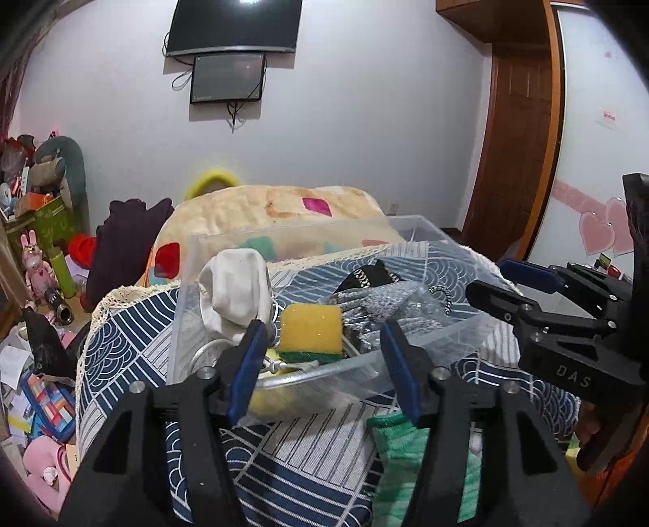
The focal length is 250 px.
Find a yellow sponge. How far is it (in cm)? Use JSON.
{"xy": [312, 328], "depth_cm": 12.4}
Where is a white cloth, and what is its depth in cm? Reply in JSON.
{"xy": [233, 282], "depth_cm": 16.1}
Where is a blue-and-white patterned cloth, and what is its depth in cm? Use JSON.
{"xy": [309, 471], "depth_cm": 12.3}
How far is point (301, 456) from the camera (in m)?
0.133
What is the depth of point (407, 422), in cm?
13.8
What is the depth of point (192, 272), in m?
0.177
